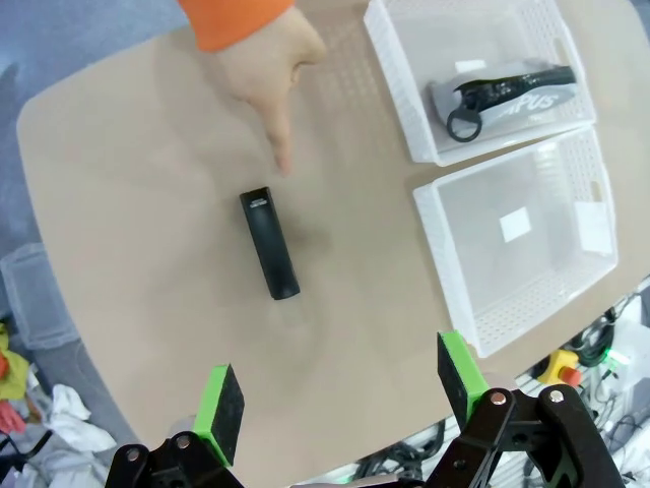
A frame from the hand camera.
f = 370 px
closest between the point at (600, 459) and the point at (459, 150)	The point at (600, 459)
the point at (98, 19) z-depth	102.4 cm
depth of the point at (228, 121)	37.4 cm
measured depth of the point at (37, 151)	32.7 cm
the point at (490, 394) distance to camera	9.7 cm
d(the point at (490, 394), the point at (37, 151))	47.8 cm
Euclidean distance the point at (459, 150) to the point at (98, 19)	144.1 cm
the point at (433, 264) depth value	44.4 cm
